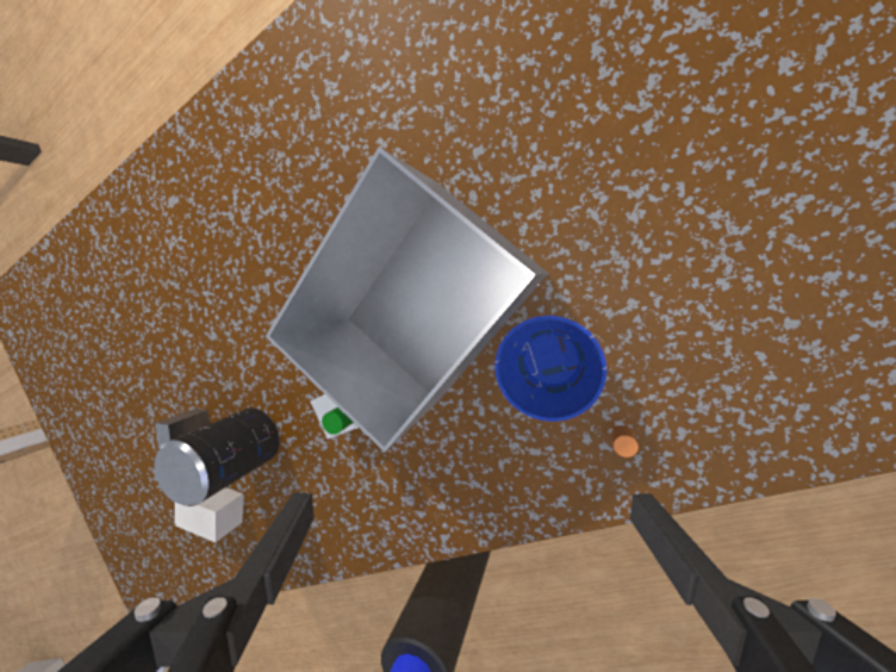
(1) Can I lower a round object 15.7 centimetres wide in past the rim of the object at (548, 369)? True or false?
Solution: False
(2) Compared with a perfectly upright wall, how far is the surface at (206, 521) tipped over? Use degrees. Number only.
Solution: 90
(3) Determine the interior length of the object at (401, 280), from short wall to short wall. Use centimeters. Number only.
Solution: 17.1
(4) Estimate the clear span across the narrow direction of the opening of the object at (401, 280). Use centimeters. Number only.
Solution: 13.2
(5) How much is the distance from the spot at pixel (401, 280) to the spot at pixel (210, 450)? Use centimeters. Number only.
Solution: 26.8
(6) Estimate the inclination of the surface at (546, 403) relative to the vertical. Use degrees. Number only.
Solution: 26
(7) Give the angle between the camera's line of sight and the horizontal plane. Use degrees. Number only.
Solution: 69
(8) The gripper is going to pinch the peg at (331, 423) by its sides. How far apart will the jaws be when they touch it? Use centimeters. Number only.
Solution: 2.3
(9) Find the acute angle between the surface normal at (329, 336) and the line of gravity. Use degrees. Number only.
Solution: 90
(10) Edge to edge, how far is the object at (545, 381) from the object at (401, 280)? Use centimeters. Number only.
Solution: 0.9
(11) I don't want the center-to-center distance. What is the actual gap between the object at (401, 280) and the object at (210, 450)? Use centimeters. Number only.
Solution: 17.3
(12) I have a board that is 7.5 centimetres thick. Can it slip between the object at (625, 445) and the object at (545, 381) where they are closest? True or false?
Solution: False
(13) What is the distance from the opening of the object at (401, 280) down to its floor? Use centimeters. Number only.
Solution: 11.9
